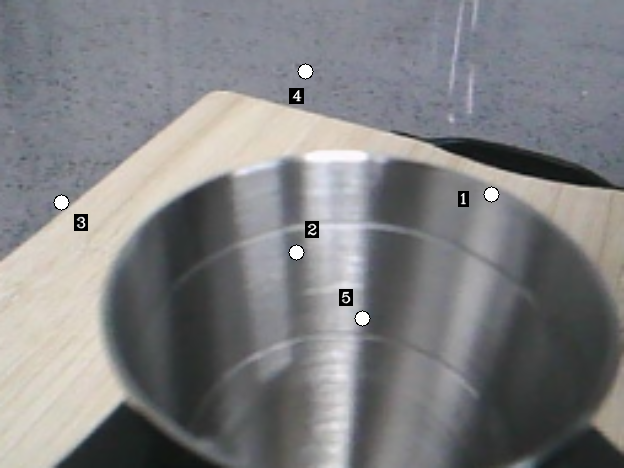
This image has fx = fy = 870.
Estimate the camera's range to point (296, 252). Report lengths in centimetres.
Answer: 13.0 cm.
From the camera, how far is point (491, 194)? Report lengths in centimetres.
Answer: 11.8 cm.
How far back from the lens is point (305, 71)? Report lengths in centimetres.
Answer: 45.0 cm.
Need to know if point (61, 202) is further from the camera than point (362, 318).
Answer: Yes.
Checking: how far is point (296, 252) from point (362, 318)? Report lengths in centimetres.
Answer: 1.5 cm.
